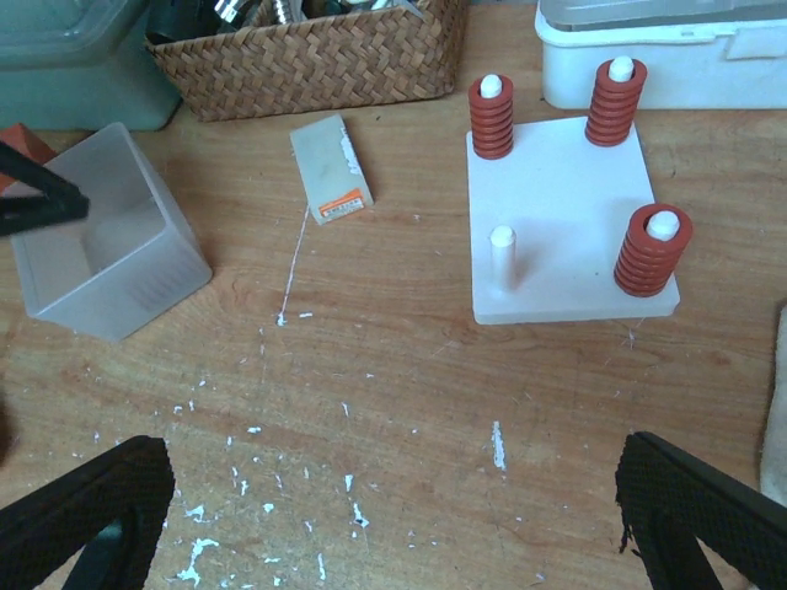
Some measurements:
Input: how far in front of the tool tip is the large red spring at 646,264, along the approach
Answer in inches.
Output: 6.5
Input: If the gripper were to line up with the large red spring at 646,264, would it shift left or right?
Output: right
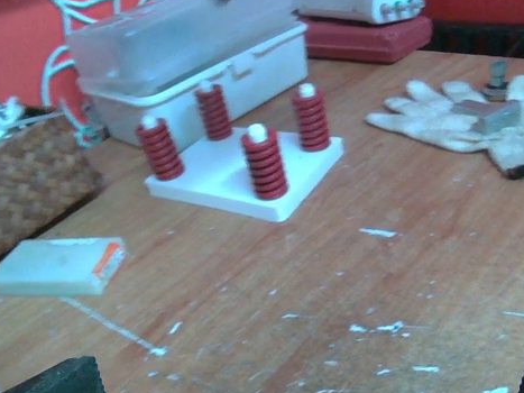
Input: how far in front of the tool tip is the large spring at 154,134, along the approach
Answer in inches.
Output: 12.3
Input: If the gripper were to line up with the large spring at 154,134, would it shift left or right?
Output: left
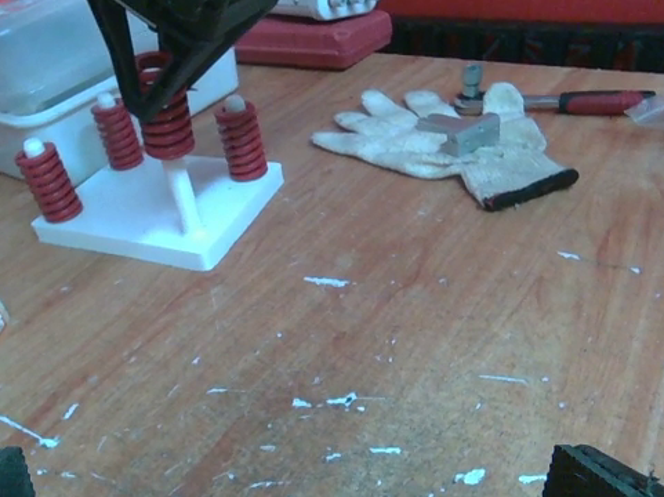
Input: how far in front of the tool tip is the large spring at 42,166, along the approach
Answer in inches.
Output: 11.8
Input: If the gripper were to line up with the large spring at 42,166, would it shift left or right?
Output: left
